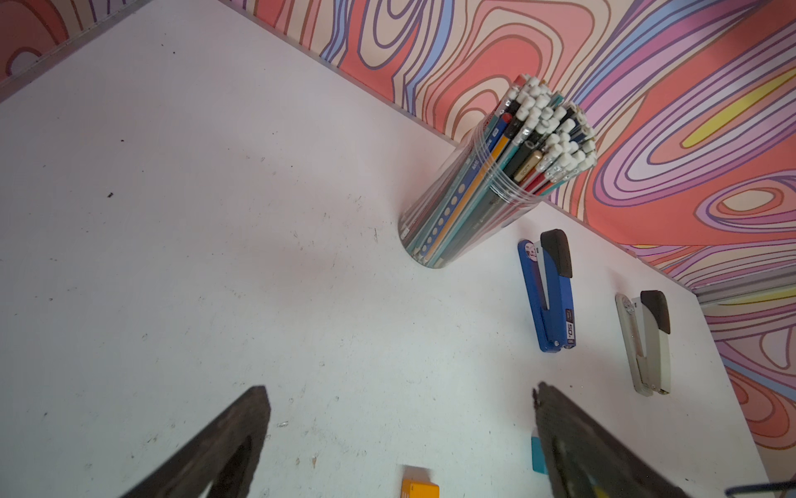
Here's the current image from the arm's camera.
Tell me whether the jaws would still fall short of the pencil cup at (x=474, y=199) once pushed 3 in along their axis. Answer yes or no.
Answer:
yes
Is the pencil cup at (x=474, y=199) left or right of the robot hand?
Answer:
Hmm, right.
